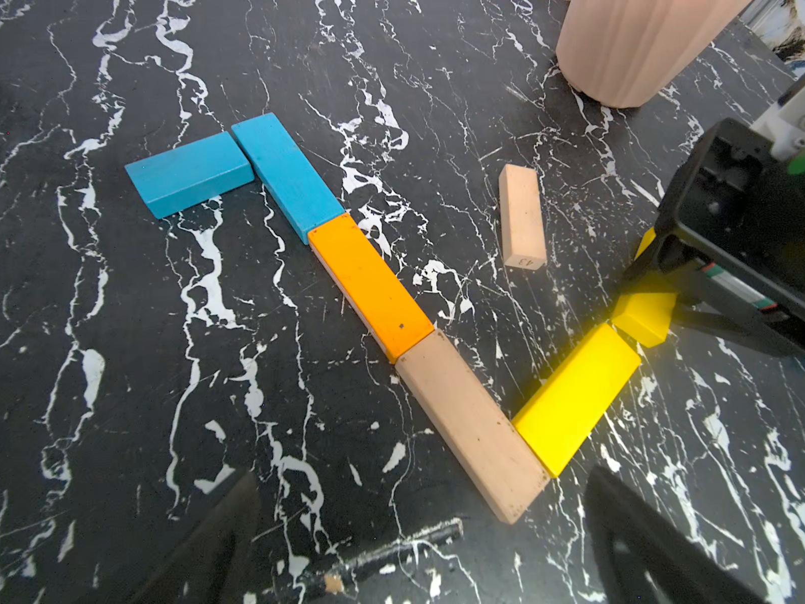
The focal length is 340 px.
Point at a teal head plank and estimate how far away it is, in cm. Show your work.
Location: (309, 206)
Edge pixels: (267, 187), (306, 158)
Apparent size = sqrt((306 - 267)**2 + (187 - 158)**2) = 49 px
Real size ~ 3.0 cm
Depth = focal length * real size / apparent size = 340 * 3.0 / 49 = 20.8 cm
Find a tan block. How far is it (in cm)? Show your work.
Location: (500, 464)
Edge pixels: (448, 444), (500, 408)
Apparent size = sqrt((500 - 448)**2 + (444 - 408)**2) = 63 px
Real size ~ 3.1 cm
Depth = focal length * real size / apparent size = 340 * 3.1 / 63 = 16.7 cm
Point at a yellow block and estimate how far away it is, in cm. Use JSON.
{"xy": [561, 413], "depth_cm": 17.8}
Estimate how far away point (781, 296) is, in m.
0.122
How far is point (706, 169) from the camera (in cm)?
14.2
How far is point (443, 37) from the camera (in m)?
0.328
